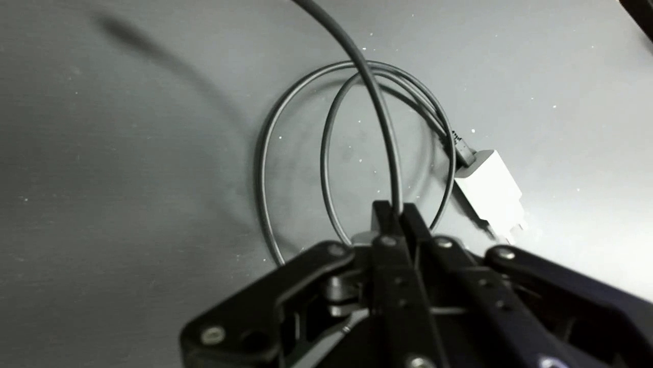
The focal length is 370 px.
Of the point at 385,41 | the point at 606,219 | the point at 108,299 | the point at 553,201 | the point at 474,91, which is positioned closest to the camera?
the point at 108,299

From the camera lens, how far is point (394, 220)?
0.149 m

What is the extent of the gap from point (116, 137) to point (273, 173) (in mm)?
101

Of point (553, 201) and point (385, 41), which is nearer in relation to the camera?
point (385, 41)

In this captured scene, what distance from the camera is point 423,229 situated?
14.1 cm

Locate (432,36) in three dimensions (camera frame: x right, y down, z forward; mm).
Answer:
(85, -122, 306)

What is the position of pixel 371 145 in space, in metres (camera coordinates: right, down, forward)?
(0.034, -0.031, 0.293)

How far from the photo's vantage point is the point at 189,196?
0.249 meters

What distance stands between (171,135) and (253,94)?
0.201 ft

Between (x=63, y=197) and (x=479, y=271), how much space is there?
0.236m

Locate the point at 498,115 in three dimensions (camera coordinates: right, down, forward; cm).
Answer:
(15.2, -6.3, 33.5)

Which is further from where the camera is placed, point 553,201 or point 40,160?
point 553,201

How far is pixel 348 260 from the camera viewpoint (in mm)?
119

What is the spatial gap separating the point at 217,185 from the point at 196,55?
0.086m

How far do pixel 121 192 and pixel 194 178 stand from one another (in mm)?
44

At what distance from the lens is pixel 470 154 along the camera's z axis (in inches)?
12.65

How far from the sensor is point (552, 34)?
35.1cm

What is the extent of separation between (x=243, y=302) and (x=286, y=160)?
182 millimetres

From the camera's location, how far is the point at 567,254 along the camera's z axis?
14.79 inches

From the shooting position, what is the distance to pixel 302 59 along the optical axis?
270 millimetres

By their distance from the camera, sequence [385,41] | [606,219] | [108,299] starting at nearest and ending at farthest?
[108,299] < [385,41] < [606,219]

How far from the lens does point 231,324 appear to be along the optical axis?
8.7cm

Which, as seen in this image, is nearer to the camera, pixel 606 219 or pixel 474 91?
pixel 474 91
